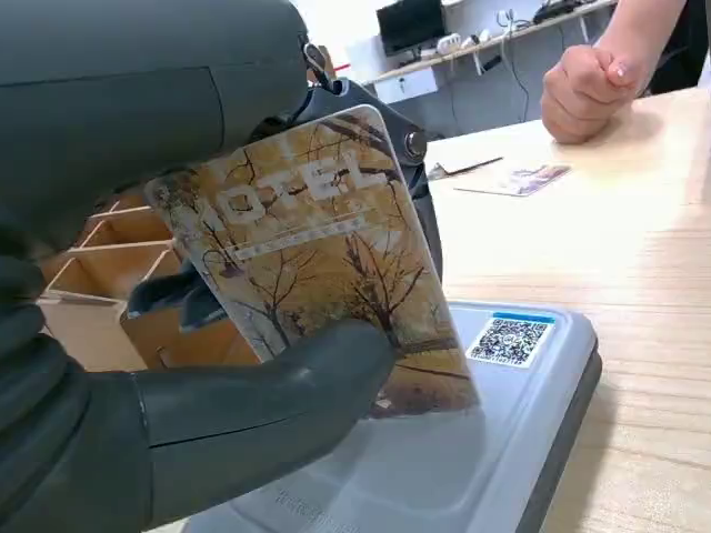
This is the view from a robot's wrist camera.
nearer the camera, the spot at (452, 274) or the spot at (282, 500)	the spot at (282, 500)
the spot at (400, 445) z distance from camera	148 millimeters
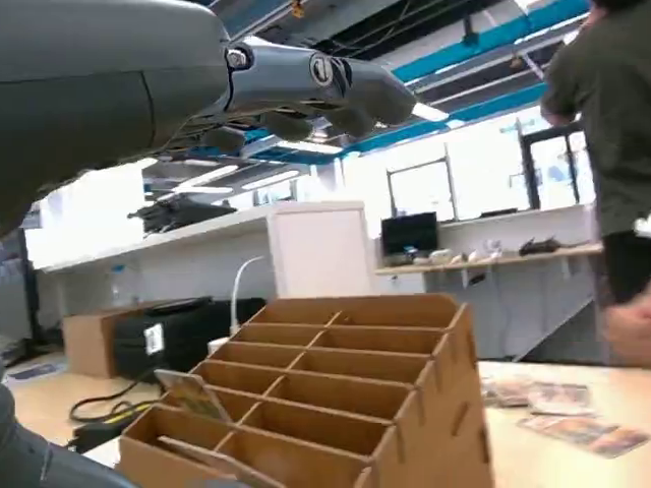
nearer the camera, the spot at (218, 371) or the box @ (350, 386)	the box @ (350, 386)
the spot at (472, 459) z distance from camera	258 millimeters
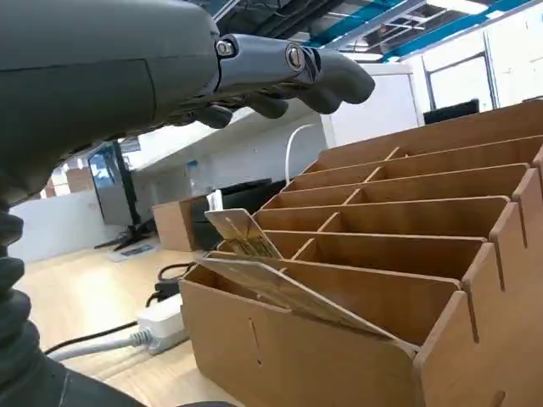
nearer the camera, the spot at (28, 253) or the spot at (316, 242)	the spot at (316, 242)
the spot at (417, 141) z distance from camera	242 millimeters
